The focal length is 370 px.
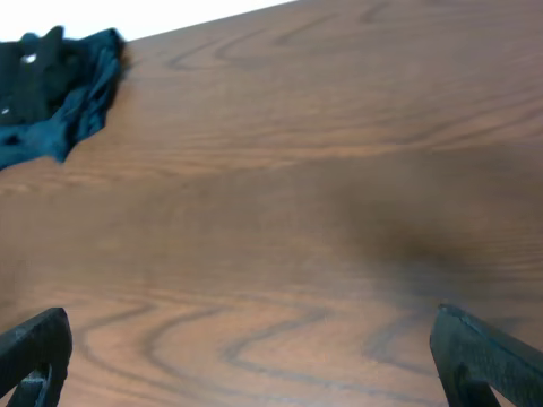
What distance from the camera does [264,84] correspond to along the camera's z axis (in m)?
0.54

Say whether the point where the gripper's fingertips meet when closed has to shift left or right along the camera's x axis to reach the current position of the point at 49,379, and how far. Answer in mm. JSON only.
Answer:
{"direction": "left", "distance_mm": 46}

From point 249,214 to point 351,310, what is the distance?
0.16m

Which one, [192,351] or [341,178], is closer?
[192,351]

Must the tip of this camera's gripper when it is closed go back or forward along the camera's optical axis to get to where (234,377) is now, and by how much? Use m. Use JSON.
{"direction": "forward", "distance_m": 0.254}

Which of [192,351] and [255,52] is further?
[255,52]

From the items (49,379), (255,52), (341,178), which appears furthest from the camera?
(255,52)

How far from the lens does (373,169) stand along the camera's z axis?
0.42 metres

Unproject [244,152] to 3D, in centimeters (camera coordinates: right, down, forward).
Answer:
(-3.6, -6.8, 48.3)

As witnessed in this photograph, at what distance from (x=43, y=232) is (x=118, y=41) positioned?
1.307 feet

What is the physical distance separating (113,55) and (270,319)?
54.0 centimetres

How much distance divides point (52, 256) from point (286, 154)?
1.143ft

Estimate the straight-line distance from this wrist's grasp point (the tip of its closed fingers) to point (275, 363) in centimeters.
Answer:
27.6

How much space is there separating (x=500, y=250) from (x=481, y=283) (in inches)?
1.45

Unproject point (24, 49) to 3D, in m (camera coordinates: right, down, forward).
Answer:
(-0.422, -0.264, 0.593)

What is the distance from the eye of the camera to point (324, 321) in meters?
0.35

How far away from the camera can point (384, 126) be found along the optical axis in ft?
1.46

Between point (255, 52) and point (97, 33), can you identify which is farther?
point (97, 33)

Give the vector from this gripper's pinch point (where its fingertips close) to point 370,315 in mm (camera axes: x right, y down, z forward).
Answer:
(97, 69, 250)

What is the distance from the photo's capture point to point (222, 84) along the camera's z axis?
0.56 meters

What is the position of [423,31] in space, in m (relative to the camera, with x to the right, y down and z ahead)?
(0.203, -0.231, 0.501)

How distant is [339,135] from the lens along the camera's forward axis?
455mm

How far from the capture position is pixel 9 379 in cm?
6.9

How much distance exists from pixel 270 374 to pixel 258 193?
0.20 m

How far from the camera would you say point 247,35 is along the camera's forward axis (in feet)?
1.99

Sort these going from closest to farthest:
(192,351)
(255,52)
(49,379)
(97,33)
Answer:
(49,379) → (192,351) → (255,52) → (97,33)

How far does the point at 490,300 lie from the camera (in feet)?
1.07
